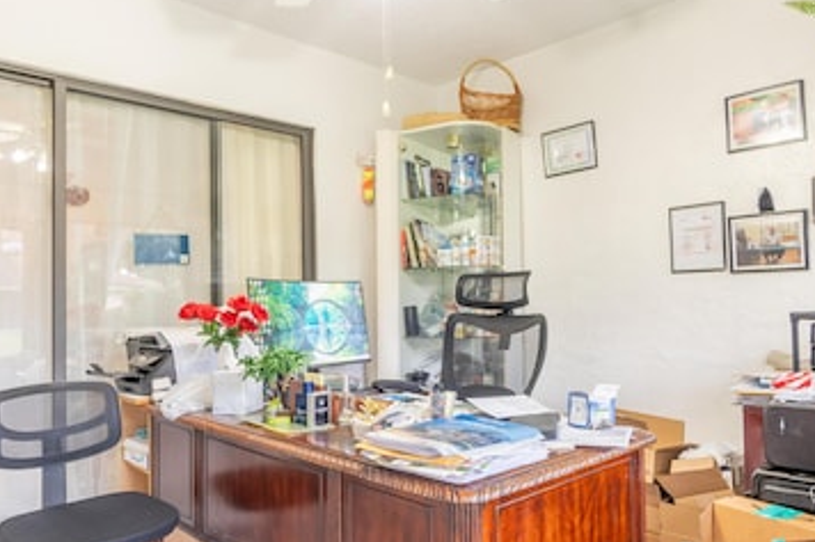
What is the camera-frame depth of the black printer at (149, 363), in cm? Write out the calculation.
Opposite edges: (145, 332), (145, 395)
True span across the view ≈ 24.9 cm
Span in the image = 395 − 332 = 63 px
Focal length ≈ 610 px
Distance from the camera = focal length × true span / span in the image = 610 × 24.9 / 63 = 241.1 cm
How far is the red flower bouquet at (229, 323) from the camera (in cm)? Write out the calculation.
Opposite edges: (180, 320), (266, 307)
True span across the view ≈ 28.3 cm
Span in the image = √((266 − 180)² + (320 − 307)²) = 87 px
Distance from the camera = focal length × true span / span in the image = 610 × 28.3 / 87 = 198.4 cm
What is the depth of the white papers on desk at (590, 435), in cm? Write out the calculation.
Opposite edges: (557, 435), (632, 438)
True span across the view ≈ 18.4 cm
Span in the image = √((632 − 557)² + (438 − 435)²) = 75 px
Distance from the camera = focal length × true span / span in the image = 610 × 18.4 / 75 = 149.7 cm
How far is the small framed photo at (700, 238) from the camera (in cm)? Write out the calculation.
Opposite edges: (698, 203), (698, 273)
True span across the view ≈ 33.1 cm
Span in the image = 273 − 203 = 70 px
Distance from the camera = focal length × true span / span in the image = 610 × 33.1 / 70 = 288.4 cm
